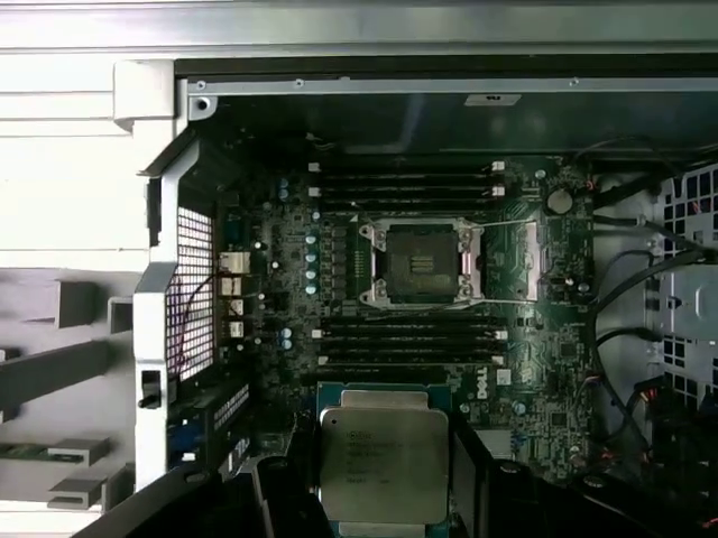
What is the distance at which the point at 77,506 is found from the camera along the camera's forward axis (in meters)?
0.37

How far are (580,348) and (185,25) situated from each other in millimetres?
443

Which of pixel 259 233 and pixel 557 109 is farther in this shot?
pixel 259 233

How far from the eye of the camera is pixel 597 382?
363 mm

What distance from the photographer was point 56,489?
0.37 m

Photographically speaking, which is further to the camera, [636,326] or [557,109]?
[636,326]

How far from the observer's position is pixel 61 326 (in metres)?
0.35

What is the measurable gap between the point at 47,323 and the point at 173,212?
240mm

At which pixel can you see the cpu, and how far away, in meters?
(381, 457), 0.144 meters

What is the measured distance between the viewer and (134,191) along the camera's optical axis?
1.296 feet

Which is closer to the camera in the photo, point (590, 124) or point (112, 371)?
point (590, 124)

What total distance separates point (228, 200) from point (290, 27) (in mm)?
166

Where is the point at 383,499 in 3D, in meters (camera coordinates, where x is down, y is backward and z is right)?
(0.072, -0.144, 0.009)

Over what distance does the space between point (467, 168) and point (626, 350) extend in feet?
0.68

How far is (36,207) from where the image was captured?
399 millimetres

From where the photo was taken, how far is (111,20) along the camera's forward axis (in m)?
0.40

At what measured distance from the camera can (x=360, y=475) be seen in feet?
0.47

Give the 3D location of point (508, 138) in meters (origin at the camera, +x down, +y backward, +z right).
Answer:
(-0.103, -0.327, 0.112)
